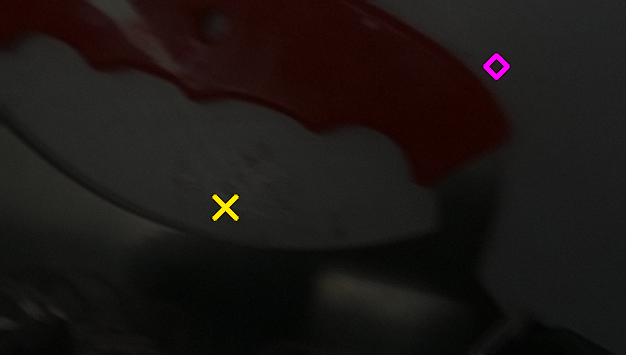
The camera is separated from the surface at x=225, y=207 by 16.1 cm.
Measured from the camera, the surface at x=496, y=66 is 14.4 cm away.
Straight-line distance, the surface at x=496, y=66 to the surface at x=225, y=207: 6.0 cm.
